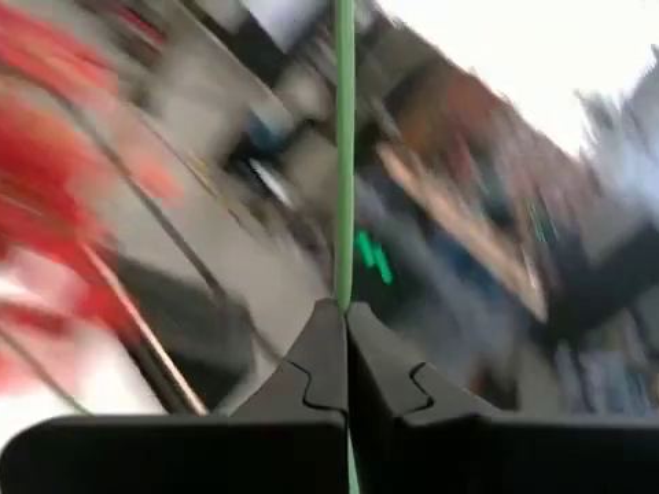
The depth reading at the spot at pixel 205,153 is 3.26m.
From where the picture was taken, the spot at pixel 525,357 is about 2.89m away.
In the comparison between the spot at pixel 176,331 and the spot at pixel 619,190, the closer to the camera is the spot at pixel 176,331.
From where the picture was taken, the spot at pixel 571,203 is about 2.87m away.
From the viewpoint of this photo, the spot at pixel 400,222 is 2.99m away.
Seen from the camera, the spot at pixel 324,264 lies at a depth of 3.12m.
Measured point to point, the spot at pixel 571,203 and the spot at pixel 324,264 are 1.62m apart.
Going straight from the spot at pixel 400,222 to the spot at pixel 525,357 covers 1.16m.
